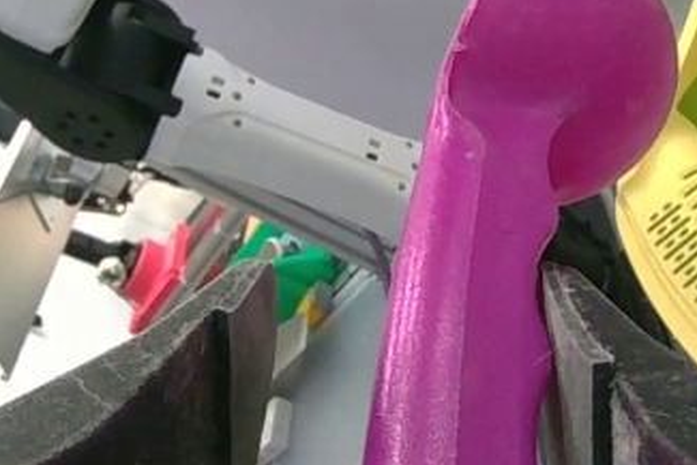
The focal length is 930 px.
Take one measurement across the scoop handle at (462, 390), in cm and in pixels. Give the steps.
Actual size ~ 2.1 cm
Edge pixels: (375, 387), (542, 393)
Size in pixels = sqrt((542 - 375)**2 + (393 - 387)**2) = 167 px
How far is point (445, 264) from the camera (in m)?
0.129
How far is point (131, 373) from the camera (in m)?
0.097
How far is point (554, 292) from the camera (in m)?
0.125
